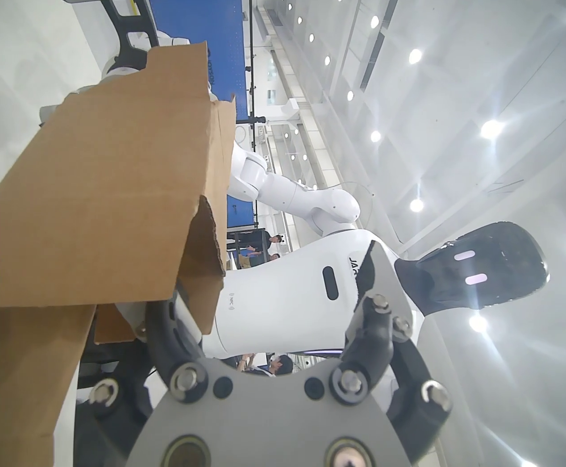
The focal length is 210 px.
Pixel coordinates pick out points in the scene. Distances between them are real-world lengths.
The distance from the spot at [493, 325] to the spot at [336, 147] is 4.98m.
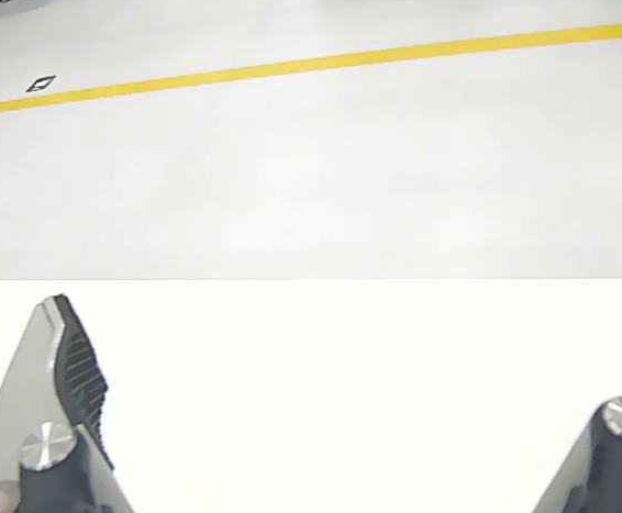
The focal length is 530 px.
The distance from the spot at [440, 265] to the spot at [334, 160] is 0.54m.
